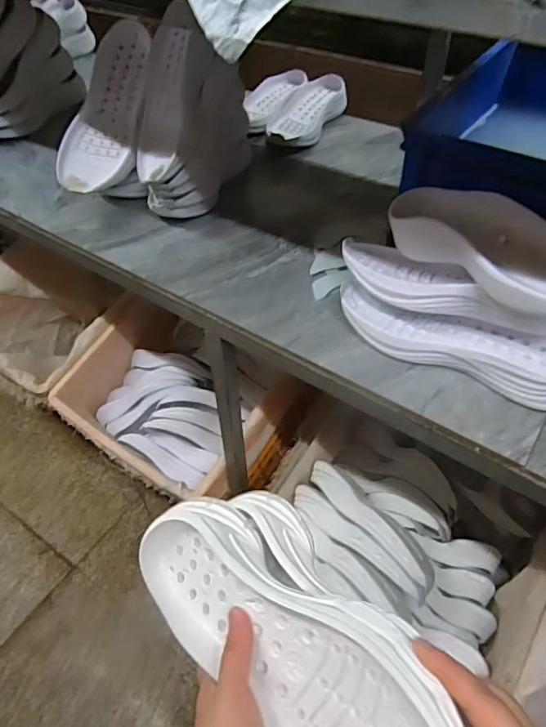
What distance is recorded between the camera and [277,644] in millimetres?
345

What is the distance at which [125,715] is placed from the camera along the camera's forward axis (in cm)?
116.1

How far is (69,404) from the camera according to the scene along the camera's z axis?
1.174 meters

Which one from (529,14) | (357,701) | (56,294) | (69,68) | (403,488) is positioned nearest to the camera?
(529,14)

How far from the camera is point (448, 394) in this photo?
0.559m

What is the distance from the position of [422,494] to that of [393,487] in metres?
0.056

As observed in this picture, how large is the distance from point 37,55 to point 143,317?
601mm

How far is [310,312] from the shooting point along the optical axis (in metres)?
0.654

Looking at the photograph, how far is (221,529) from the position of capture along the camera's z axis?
15.14 inches

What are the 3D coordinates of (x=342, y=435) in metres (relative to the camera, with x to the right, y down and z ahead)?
(0.149, 0.157, 1.077)

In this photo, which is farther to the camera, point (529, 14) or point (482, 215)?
point (482, 215)

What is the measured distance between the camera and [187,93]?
71.0 cm

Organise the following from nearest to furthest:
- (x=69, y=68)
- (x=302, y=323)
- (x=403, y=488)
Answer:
(x=302, y=323) → (x=403, y=488) → (x=69, y=68)

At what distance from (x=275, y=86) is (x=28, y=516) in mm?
1383

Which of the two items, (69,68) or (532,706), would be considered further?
(69,68)

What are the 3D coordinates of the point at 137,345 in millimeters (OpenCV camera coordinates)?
(-362, -47, 1332)

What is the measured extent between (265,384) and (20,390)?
635mm

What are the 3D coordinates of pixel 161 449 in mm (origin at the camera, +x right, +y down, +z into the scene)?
(-256, 198, 1141)

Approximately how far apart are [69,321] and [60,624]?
0.889 m

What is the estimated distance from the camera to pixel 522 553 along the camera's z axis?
38.27 inches

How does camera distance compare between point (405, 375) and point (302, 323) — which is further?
point (302, 323)

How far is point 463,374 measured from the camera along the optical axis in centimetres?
57.4

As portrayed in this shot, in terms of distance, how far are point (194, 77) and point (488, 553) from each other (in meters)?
0.963
